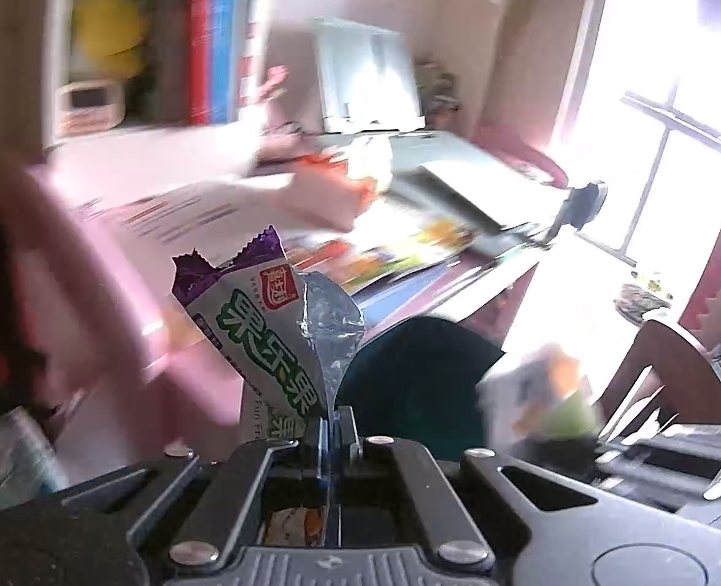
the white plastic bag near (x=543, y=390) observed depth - 0.22 m.
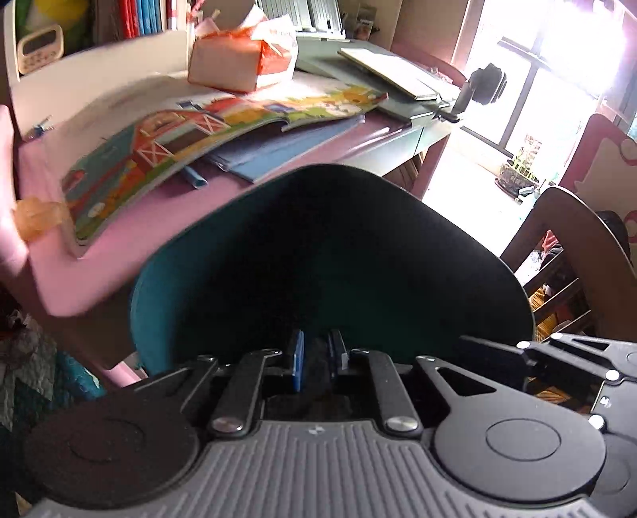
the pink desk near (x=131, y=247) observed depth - 0.16 m.
